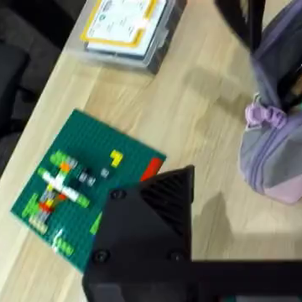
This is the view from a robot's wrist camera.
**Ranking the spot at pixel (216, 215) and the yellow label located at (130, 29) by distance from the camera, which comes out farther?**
the yellow label located at (130, 29)

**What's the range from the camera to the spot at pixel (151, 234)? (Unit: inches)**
5.2 inches

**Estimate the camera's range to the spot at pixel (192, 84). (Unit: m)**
0.372 metres

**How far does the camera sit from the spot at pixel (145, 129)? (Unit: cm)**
38.1 centimetres

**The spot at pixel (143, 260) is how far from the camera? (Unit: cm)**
11.8 centimetres

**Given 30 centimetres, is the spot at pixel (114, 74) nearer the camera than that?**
no

